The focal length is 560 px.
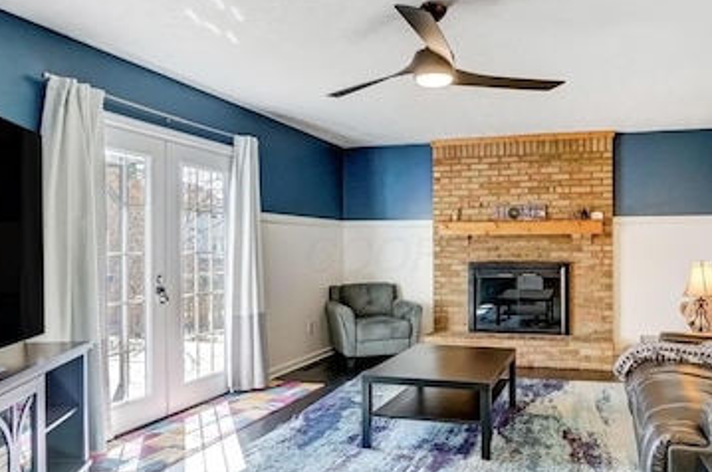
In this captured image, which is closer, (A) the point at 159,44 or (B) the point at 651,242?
(A) the point at 159,44

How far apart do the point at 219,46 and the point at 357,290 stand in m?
3.29

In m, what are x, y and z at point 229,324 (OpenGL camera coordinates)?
(-0.96, -0.70, -4.52)

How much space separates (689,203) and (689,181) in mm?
222

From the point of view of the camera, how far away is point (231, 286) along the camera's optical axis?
14.8ft

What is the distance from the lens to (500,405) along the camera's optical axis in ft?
12.6

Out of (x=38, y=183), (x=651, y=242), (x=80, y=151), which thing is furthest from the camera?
(x=651, y=242)

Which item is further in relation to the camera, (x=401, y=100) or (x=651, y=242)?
(x=651, y=242)

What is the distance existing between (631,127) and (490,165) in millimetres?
1478

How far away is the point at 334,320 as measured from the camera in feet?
18.5

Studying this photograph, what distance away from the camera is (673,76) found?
3634 mm

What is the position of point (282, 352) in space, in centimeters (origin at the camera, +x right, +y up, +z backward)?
(-65, -109, -530)

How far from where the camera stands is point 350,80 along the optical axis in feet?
13.0

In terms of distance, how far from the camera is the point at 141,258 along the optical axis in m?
3.87

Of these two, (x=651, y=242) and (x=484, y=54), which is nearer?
(x=484, y=54)

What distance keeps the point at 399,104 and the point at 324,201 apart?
74.8 inches

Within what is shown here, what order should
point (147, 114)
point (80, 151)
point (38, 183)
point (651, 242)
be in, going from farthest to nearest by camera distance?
point (651, 242) → point (147, 114) → point (80, 151) → point (38, 183)

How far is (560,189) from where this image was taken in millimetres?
5669

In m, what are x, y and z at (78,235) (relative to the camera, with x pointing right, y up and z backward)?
(-1.47, 0.00, -3.25)

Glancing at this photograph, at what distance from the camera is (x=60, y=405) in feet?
9.13

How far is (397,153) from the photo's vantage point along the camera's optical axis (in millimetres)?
6429

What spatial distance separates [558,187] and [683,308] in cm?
181

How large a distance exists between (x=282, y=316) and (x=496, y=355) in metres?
2.36
